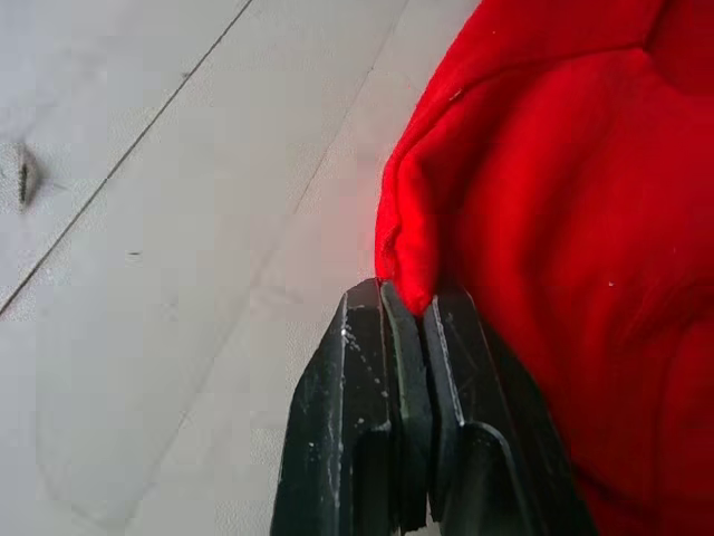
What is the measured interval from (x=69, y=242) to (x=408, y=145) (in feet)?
0.274

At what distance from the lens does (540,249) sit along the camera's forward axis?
9.5cm

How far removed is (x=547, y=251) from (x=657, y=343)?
0.029 meters

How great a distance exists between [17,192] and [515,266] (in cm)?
12.1

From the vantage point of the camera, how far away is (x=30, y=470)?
8.3 centimetres

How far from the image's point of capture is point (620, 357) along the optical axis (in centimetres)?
8.9

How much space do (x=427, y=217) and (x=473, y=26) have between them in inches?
2.31

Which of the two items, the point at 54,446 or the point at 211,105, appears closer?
the point at 54,446

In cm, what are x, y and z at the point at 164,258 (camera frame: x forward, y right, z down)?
(10.5, -4.6, -0.2)

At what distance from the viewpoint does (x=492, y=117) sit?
101 mm

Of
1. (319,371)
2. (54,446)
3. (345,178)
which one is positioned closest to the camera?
(319,371)

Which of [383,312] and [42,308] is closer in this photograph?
[383,312]

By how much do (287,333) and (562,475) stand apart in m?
0.062

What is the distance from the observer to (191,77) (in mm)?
127

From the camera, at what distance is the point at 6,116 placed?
117 millimetres

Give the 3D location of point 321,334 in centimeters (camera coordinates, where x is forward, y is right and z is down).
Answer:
(10.0, -0.8, 1.5)

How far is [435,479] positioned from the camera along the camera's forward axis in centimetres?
6.2

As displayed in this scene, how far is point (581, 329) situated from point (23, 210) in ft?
0.434

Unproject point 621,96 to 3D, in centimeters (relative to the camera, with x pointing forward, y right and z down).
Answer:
(11.1, 6.7, -4.3)

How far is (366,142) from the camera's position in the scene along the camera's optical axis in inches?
4.87

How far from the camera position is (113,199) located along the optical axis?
11.1 cm

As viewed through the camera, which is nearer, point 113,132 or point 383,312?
point 383,312

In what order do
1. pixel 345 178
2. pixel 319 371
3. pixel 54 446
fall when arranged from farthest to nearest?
pixel 345 178
pixel 54 446
pixel 319 371
